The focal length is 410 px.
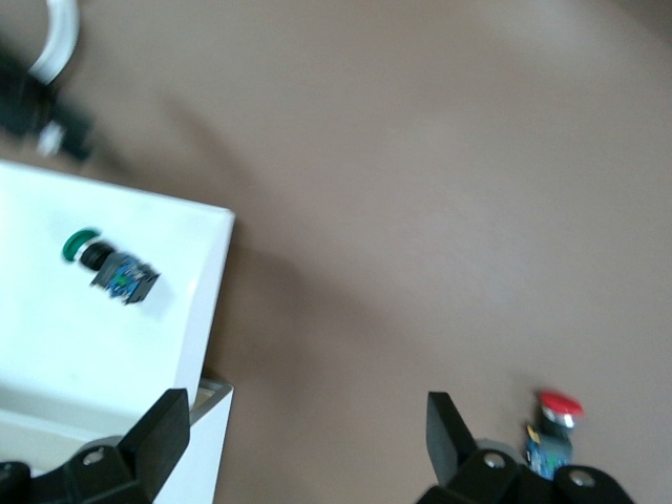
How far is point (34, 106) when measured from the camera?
359 mm

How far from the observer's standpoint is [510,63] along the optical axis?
41.6cm

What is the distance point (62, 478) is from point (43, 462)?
0.308 metres

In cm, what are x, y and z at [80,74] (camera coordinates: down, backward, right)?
(-21.4, -47.8, -30.7)

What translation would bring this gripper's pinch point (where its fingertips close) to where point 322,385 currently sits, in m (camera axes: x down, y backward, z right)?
(0.086, -0.283, -0.007)

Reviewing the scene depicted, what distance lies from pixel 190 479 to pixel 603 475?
374mm

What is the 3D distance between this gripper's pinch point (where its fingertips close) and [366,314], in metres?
0.279

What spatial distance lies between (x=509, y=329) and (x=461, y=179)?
6.46 inches

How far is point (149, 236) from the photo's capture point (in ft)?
1.270

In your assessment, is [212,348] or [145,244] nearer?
[145,244]

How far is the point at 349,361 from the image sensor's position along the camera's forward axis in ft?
1.452

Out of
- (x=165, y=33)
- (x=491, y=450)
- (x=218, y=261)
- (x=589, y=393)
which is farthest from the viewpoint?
(x=165, y=33)

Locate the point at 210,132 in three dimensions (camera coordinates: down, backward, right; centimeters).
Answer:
(-13.7, -45.9, -14.5)

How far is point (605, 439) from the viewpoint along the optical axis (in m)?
0.410

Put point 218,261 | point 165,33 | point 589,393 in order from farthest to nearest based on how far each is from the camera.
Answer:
1. point 165,33
2. point 589,393
3. point 218,261

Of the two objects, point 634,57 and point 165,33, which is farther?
point 165,33

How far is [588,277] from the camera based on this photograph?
409 millimetres

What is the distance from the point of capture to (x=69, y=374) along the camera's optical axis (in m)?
0.398

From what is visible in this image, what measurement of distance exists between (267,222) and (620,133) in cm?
37.4

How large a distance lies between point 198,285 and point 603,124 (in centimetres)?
42.9

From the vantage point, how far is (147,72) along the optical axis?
468 mm

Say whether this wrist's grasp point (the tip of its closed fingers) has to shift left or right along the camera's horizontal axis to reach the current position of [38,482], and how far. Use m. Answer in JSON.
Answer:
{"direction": "left", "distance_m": 0.067}

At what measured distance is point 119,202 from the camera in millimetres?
390

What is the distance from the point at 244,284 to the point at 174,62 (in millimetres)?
267

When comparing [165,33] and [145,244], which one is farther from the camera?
[165,33]

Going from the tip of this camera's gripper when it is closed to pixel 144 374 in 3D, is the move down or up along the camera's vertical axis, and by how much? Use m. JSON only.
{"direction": "down", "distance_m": 0.057}

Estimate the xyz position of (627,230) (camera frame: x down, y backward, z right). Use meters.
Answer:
(-0.023, -0.404, 0.290)
